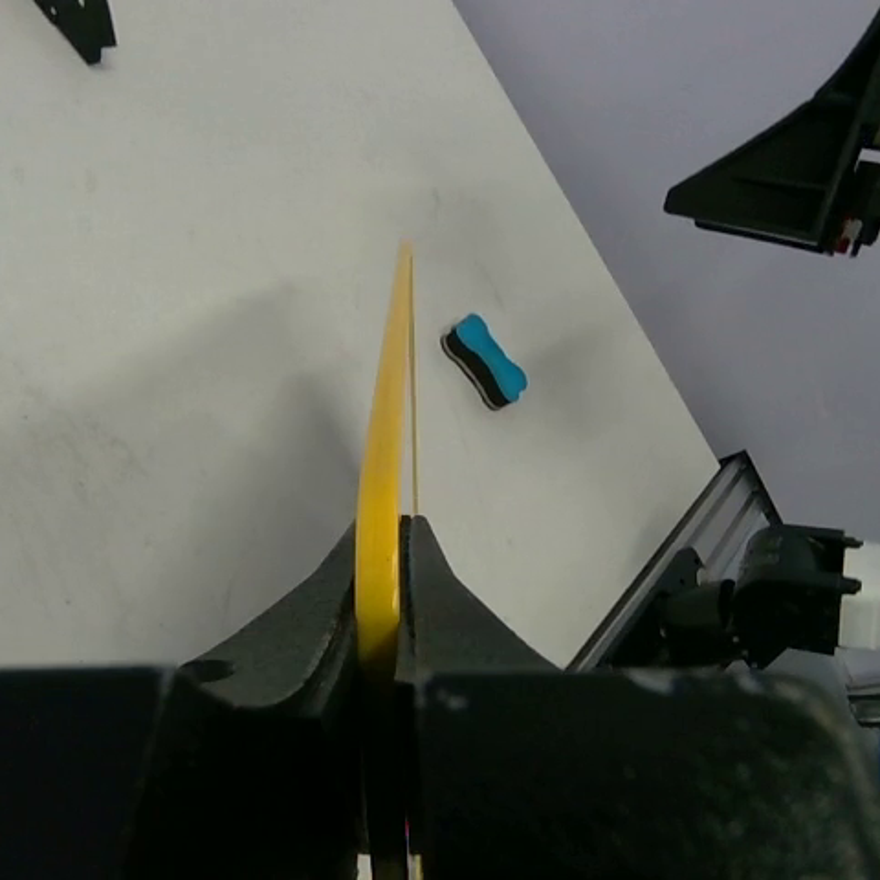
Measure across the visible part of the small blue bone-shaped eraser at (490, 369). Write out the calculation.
Real size: about 7.3 cm
Endpoints: (455, 324), (515, 401)
Size in the image = sqrt((515 - 455)^2 + (401 - 324)^2) = 98 px
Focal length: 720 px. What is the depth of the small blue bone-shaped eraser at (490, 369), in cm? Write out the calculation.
Depth = focal length * real size / size in the image = 720 * 7.3 / 98 = 53.6 cm
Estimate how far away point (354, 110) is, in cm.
58.2
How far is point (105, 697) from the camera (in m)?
0.03
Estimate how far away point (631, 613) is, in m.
0.57
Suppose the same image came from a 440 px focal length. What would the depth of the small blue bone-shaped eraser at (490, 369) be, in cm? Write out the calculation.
Depth = focal length * real size / size in the image = 440 * 7.3 / 98 = 32.8 cm
